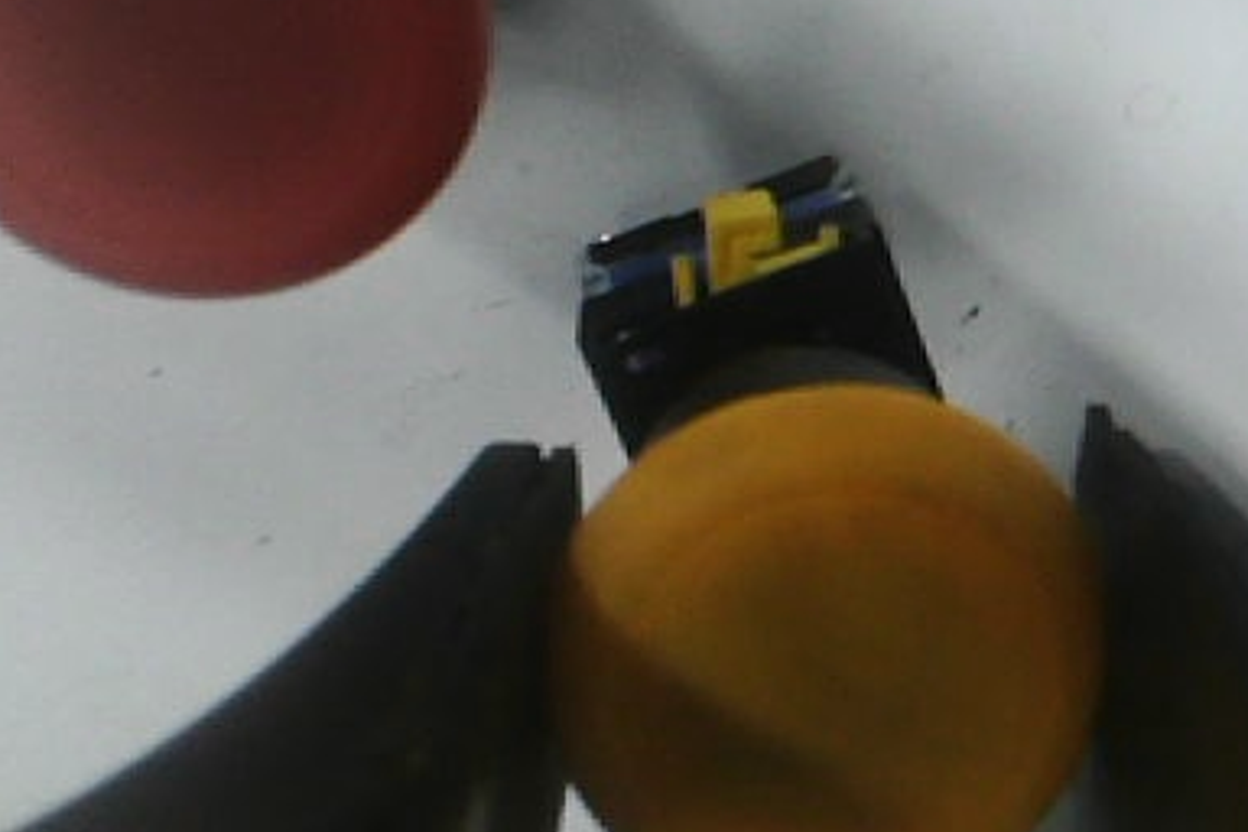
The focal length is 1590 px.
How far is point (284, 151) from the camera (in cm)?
10.9
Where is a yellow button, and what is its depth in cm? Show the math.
Position in the image: (833, 641)
Opposite edges: (557, 650), (1100, 650)
Size in pixels = 1100 − 557 = 543 px
True size ≈ 3.7 cm
Distance from the camera = focal length × true size / size in pixels = 1590 × 3.7 / 543 = 10.8 cm
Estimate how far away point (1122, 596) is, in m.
0.115
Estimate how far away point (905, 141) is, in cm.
19.4
